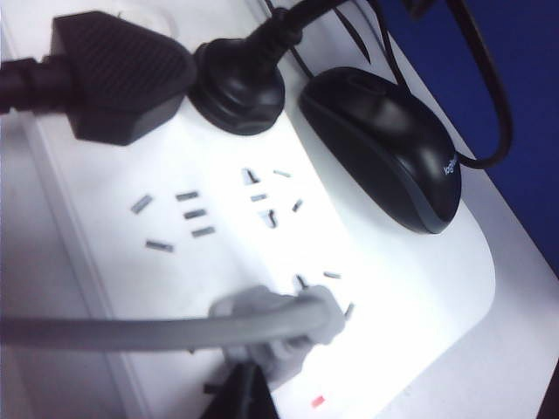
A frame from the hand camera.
If I'm looking through this camera, how far away is the spot at pixel (x=466, y=391)?
Looking through the camera, the spot at pixel (x=466, y=391) is about 27.7 cm away.
What is the direct line distance between the spot at pixel (x=176, y=182) and the spot at pixel (x=508, y=352)?
The spot at pixel (x=176, y=182) and the spot at pixel (x=508, y=352) sit about 30.9 cm from each other.
Judging from the image, how far is the spot at pixel (x=460, y=184) from the spot at pixel (x=466, y=391)?
As the crow flies, the spot at pixel (x=460, y=184) to the spot at pixel (x=466, y=391) is 15.5 cm.
Which is further into the scene, the spot at pixel (x=473, y=392) or the spot at pixel (x=176, y=182)?
As for the spot at pixel (x=473, y=392) and the spot at pixel (x=176, y=182), the farther away is the spot at pixel (x=473, y=392).
Which is at less depth: the spot at pixel (x=460, y=184) or the spot at pixel (x=508, y=352)?
Weighing the spot at pixel (x=460, y=184) against the spot at pixel (x=508, y=352) for camera distance, the nearer is the spot at pixel (x=460, y=184).
